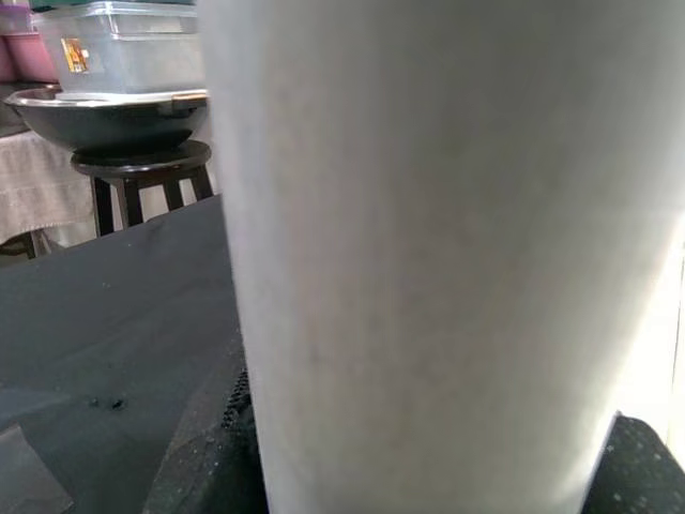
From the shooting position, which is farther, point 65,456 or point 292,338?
point 65,456

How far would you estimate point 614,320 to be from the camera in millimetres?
52

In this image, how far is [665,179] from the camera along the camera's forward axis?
0.046m

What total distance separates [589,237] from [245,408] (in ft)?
0.169

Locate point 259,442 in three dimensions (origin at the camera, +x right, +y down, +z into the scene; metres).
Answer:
(-0.012, 0.028, 0.064)

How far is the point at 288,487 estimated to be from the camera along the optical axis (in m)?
0.063

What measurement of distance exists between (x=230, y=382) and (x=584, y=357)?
0.050 metres

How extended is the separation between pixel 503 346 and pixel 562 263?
12mm

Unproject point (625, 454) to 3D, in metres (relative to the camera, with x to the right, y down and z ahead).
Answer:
(0.042, 0.030, 0.064)

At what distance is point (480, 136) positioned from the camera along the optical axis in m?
0.043

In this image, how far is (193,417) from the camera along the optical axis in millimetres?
66

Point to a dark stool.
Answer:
(130,171)

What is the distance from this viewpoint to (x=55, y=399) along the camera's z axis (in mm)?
224

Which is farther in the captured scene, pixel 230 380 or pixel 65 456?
pixel 65 456

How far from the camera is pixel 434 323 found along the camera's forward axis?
0.051 m

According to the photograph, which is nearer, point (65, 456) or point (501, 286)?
point (501, 286)

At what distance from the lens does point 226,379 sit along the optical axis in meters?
0.069
